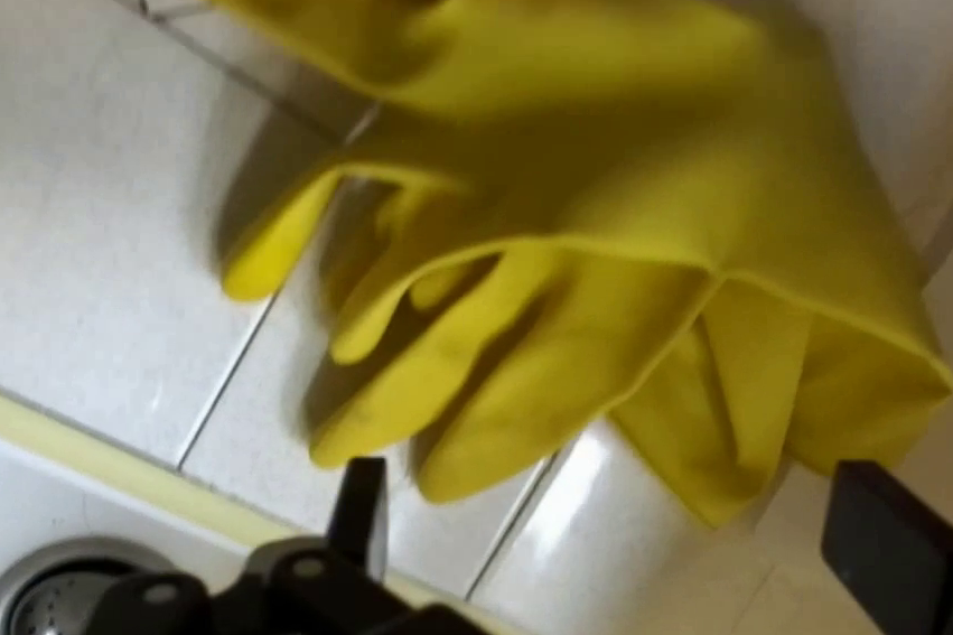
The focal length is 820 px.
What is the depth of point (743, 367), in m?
0.281
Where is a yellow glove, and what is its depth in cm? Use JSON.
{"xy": [610, 145], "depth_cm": 23.2}
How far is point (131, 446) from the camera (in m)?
0.255
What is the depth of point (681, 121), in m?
0.237
